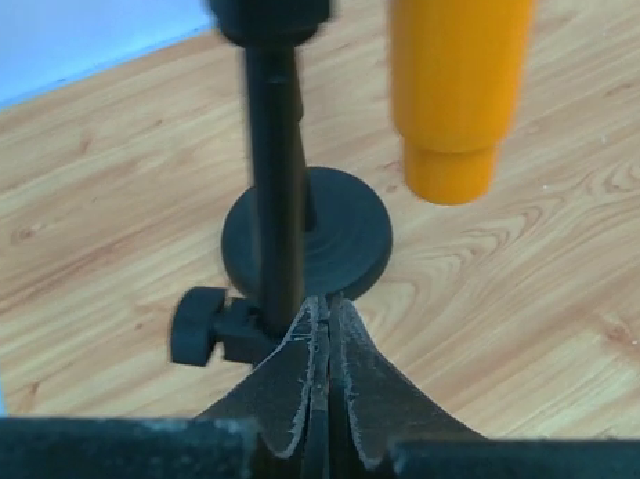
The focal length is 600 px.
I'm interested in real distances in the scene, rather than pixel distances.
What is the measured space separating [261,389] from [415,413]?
0.024 meters

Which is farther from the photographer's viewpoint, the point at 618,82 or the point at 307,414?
the point at 618,82

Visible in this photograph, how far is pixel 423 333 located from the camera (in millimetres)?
342

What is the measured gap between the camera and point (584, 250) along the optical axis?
0.363 meters

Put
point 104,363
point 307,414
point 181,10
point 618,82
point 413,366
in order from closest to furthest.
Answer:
point 307,414 < point 413,366 < point 104,363 < point 618,82 < point 181,10

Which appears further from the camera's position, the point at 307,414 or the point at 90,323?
the point at 90,323

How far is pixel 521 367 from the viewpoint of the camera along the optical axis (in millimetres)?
323

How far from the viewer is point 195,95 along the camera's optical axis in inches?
19.38

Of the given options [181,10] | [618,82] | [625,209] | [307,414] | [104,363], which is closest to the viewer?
[307,414]

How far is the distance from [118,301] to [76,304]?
0.088 feet

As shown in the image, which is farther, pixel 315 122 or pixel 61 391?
pixel 315 122

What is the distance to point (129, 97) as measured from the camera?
501 millimetres

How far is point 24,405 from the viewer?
0.342m

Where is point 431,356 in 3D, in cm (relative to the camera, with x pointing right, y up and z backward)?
(6.2, -6.6, -33.2)

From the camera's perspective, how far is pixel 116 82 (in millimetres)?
515

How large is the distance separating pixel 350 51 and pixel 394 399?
460 millimetres

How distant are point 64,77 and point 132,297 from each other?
0.277 meters

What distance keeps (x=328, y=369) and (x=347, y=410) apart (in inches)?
0.72

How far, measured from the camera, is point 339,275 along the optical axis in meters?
0.355

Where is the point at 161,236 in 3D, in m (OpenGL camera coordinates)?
(-0.107, 0.002, -0.406)

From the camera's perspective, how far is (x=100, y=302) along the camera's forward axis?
379mm

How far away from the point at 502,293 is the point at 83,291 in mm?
262

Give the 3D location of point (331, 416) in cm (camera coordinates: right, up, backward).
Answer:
(0.1, -2.4, -8.0)
